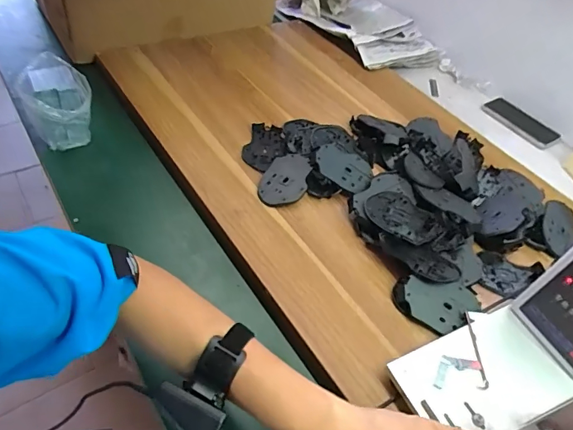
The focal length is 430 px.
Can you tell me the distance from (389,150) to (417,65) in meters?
0.43

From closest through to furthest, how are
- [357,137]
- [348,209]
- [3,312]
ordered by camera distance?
[3,312] < [348,209] < [357,137]

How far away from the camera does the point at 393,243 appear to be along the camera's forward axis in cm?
62.2

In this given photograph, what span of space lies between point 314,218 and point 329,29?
1.900 feet

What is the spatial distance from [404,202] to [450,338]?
21.3cm

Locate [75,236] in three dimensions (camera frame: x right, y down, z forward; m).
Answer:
(-0.197, 0.020, 0.392)

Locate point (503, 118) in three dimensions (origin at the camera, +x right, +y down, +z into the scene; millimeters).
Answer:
(504, -225, 1019)

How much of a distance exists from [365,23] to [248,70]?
36.6 cm

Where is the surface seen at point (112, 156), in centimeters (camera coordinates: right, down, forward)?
(-30.7, -10.2, 74.0)

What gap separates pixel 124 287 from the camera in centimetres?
38.3

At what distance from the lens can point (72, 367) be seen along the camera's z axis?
1176 mm

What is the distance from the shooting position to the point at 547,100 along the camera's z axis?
1174mm

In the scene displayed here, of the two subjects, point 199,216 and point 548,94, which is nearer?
point 199,216

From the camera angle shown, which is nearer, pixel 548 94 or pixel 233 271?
pixel 233 271

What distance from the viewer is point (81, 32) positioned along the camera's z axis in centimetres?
92.0

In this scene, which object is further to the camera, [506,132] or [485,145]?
[506,132]

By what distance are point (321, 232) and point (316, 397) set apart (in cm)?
30.4

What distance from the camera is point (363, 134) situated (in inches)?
32.30

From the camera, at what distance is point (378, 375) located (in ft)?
1.70

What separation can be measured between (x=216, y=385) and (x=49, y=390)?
3.364 ft

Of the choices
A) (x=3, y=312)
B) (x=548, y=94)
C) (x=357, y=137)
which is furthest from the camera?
(x=548, y=94)

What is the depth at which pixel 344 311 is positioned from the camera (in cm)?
57.2

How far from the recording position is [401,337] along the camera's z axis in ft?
1.83
